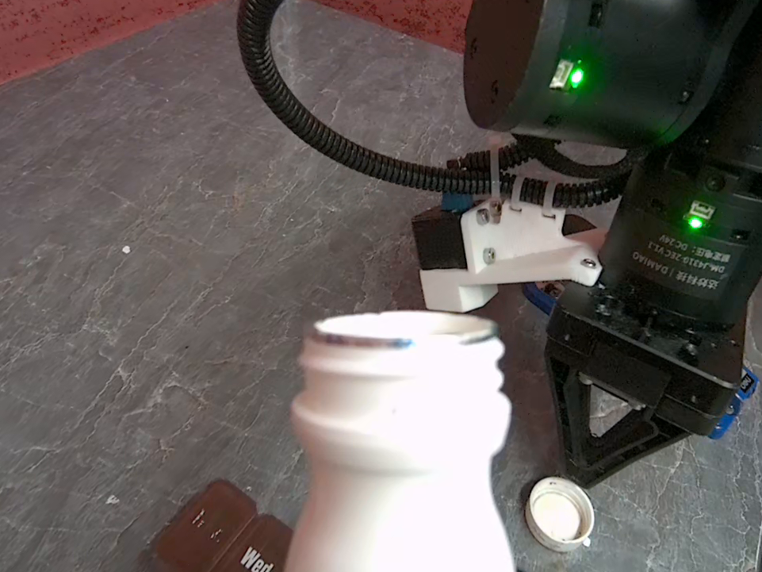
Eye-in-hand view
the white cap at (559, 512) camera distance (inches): 11
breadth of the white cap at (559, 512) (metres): 0.04
